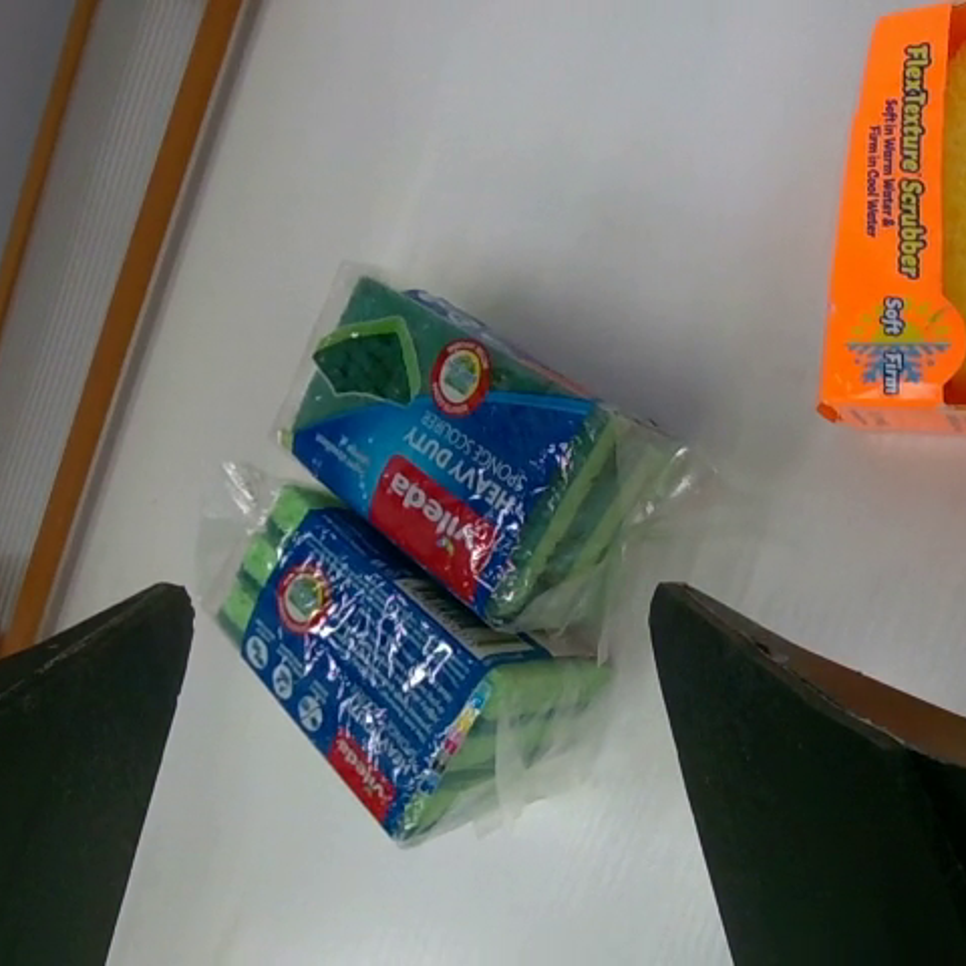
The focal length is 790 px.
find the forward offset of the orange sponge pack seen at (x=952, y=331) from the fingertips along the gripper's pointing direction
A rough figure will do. 7 cm
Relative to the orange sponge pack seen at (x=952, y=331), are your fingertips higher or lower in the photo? lower
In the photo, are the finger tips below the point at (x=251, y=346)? yes
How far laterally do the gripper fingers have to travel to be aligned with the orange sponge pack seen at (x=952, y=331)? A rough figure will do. right 13 cm
